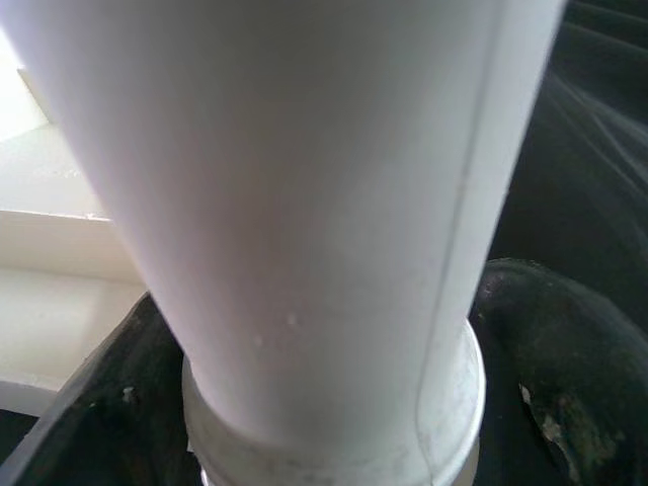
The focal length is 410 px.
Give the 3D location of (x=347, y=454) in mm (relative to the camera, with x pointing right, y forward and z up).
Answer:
(3, 57, -30)

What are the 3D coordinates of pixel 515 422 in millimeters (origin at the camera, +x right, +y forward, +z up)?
(33, 71, -32)

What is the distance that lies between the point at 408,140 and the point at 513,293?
43 mm

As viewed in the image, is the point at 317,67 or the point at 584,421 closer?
the point at 317,67

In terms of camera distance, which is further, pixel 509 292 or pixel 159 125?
pixel 509 292

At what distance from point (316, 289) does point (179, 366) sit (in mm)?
31

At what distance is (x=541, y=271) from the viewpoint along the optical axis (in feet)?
0.229

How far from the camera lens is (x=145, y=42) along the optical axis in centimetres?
3.9

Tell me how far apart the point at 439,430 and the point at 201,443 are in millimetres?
36

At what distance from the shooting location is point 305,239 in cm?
4.8

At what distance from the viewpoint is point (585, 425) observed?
61mm

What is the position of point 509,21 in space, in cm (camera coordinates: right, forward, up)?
(1.9, 4.2, 2.2)

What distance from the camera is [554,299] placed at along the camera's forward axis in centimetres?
6.7

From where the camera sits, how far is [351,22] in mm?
38

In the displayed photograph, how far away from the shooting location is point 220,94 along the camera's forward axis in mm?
41

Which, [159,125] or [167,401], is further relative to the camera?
[167,401]

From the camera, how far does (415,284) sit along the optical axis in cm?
5.3

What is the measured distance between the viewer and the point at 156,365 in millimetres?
62

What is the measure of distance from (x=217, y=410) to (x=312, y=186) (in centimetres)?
4.0

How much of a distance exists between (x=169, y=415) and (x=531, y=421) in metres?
0.061

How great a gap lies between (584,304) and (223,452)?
0.060 m
